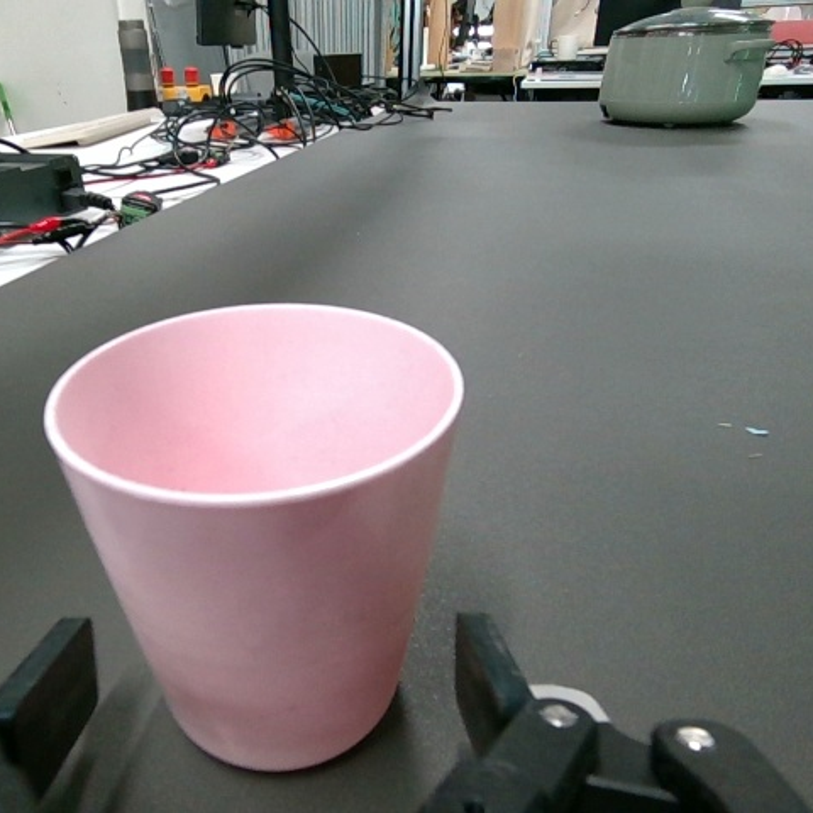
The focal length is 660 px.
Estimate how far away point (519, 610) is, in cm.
17.8
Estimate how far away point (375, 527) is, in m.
0.10
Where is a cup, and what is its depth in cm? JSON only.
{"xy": [265, 510], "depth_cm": 9.0}
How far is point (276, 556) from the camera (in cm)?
9.6
